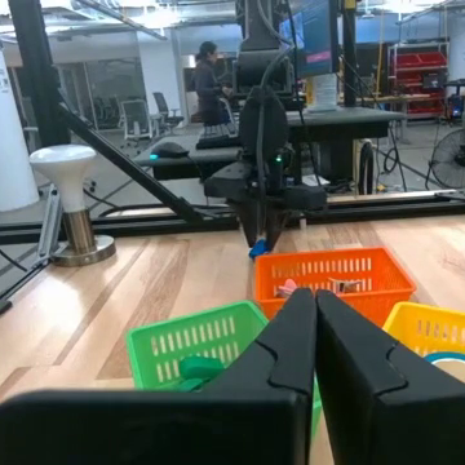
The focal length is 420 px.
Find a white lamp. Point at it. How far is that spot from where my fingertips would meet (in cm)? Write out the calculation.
Where the fingertips would meet: at (315, 306), depth ≈ 10.9 cm
White lamp: at (60, 162), depth ≈ 59.6 cm
Ahead = object depth - fingertip depth = 59.6 - 10.9 = 48.7 cm
Right of the fingertips ≈ -31.8 cm
Down from the fingertips ≈ -12.3 cm
Total distance = √(ahead² + right² + down²) = √(48.7² + (-31.8)² + (-12.3)²) = 59.4 cm
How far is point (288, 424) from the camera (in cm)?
3.5
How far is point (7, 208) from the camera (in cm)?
338.6
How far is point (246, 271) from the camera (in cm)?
58.9
